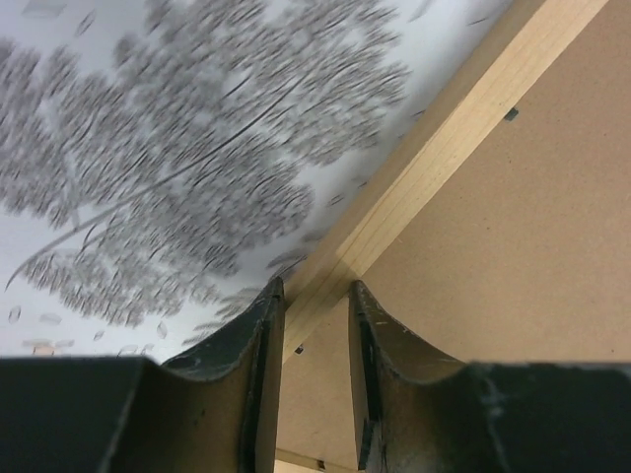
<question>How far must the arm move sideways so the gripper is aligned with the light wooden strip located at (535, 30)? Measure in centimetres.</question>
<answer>right by 6.5 centimetres</answer>
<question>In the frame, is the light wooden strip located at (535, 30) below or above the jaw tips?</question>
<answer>above</answer>
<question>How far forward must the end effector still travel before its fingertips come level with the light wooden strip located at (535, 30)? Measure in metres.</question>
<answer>roughly 0.037 metres</answer>
